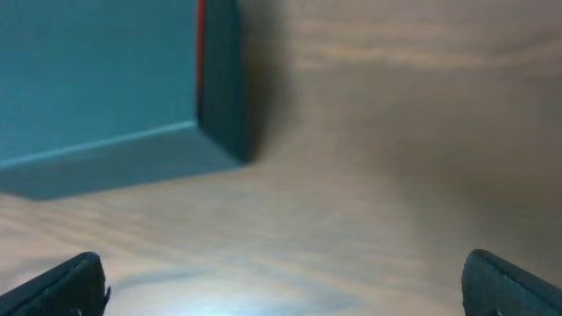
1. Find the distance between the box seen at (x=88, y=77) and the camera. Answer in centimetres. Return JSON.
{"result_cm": 25.0}
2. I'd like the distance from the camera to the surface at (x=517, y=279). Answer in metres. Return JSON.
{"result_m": 0.077}
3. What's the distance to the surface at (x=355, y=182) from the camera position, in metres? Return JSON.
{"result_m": 0.273}
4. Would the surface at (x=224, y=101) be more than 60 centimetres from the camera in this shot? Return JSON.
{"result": false}
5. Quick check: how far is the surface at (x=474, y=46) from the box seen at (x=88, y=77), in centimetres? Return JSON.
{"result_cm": 28.8}
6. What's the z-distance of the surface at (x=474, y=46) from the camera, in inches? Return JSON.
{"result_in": 11.2}
